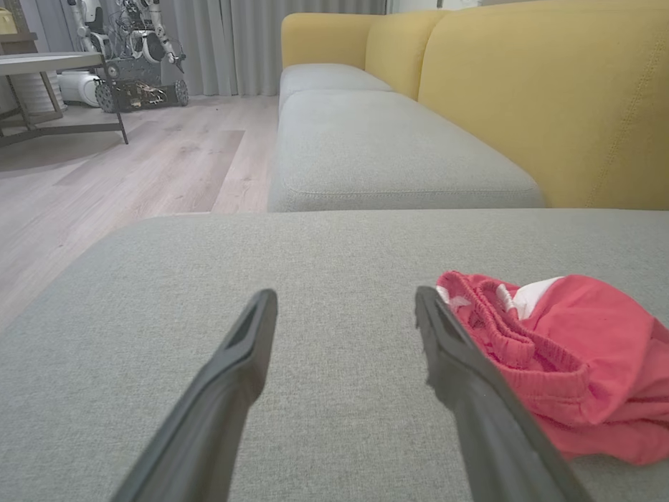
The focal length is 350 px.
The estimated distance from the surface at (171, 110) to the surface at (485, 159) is nine feet.
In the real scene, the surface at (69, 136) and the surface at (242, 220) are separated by eight feet, point to point.
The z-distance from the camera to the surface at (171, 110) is nine feet.
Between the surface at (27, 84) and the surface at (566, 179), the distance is eleven feet.
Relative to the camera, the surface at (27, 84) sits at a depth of eight feet.
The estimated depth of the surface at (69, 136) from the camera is seven feet.
